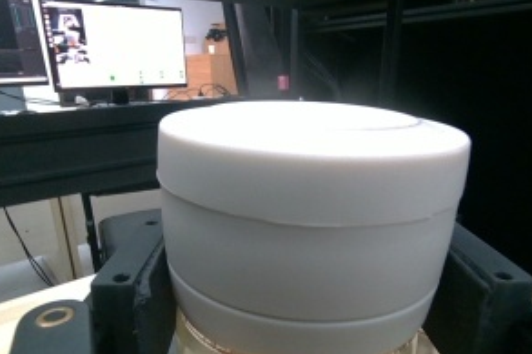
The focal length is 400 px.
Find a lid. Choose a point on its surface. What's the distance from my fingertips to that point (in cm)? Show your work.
Where the fingertips would meet: at (289, 239), depth ≈ 11.4 cm
Lid: at (313, 204), depth ≈ 6.0 cm
Forward = object depth − fingertip depth = 6.0 − 11.4 = -5.4 cm
Right of the fingertips ≈ -0.1 cm
Down from the fingertips ≈ -0.9 cm
Total distance = √(forward² + right² + down²) = √((-5.4)² + (-0.1)² + (-0.9)²) = 5.5 cm
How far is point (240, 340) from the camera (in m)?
0.071
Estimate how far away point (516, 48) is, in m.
1.018
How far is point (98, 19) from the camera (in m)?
1.678
